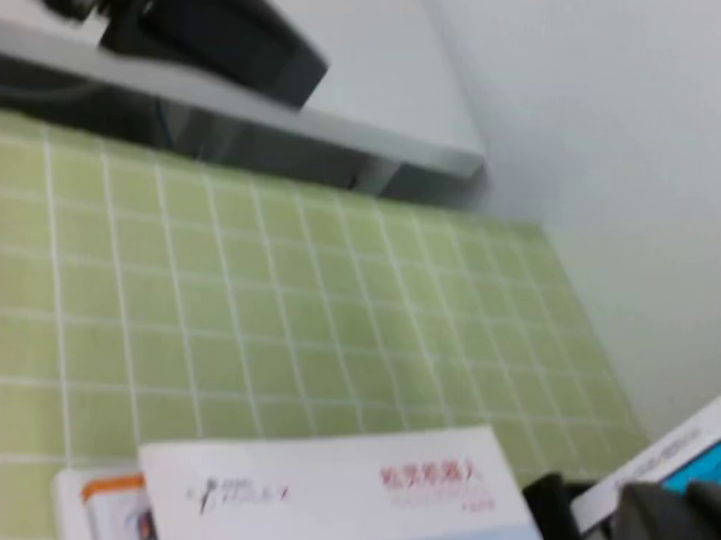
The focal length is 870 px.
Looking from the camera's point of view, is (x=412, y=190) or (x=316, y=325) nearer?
(x=316, y=325)

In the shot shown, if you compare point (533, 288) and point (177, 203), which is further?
point (533, 288)

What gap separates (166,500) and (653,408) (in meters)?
0.52

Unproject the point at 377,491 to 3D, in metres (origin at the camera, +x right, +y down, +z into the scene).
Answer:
(0.008, 0.105, 0.411)

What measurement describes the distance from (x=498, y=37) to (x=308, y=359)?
0.49m

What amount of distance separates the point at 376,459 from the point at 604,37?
54.9cm

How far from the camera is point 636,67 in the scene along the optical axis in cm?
79.8

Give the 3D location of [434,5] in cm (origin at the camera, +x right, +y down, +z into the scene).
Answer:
(8.3, -30.1, 101.9)

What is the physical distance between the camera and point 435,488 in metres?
0.43

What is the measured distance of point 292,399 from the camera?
1.858 ft

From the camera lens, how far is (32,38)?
632mm

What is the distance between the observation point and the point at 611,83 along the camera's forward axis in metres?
0.82

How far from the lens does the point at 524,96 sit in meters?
0.90

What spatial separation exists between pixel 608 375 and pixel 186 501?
496mm

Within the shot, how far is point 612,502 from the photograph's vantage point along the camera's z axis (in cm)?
46.8

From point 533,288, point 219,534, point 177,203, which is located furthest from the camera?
point 533,288

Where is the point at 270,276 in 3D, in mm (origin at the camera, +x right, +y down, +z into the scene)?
(-64, 5, 625)

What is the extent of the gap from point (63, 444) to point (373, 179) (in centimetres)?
55.0

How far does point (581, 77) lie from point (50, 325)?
55.9 centimetres

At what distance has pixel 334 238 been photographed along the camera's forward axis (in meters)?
0.69

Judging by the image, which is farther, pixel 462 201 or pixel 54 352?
pixel 462 201

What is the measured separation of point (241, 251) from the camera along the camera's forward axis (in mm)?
623

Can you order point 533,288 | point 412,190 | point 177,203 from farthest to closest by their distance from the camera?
point 412,190
point 533,288
point 177,203
